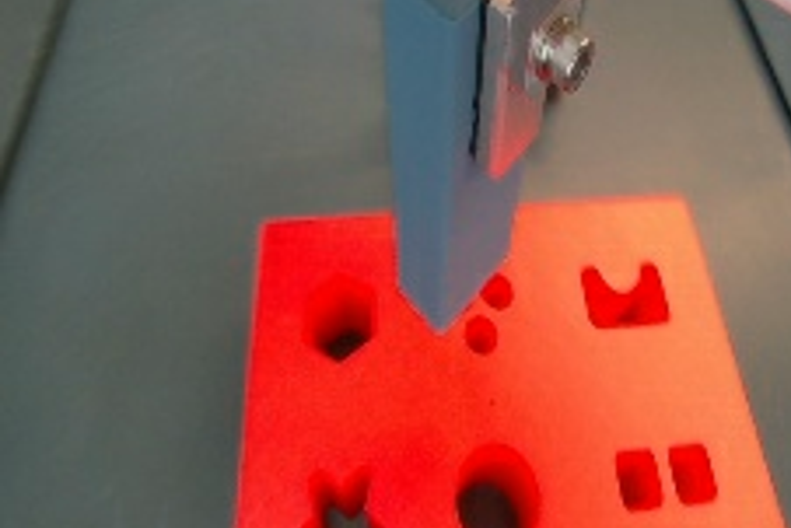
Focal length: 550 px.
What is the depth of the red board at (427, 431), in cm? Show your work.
True size ≈ 22.5 cm
Edge pixels: (246, 431), (754, 431)
Size in pixels = 754 - 246 = 508 px
Distance = focal length * true size / size in pixels = 550 * 22.5 / 508 = 24.4 cm
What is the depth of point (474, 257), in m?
0.179
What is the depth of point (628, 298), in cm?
27.8
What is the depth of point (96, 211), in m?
0.335
